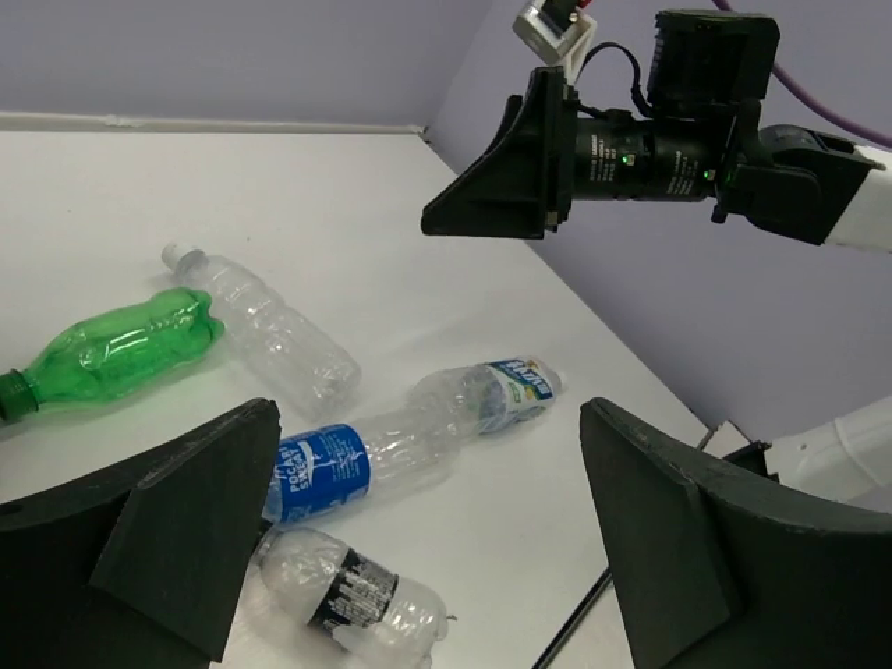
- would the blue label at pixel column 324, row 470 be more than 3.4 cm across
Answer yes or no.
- yes
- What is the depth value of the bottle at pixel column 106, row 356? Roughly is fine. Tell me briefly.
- The distance between the lens and the bottle at pixel column 106, row 356 is 39 cm.
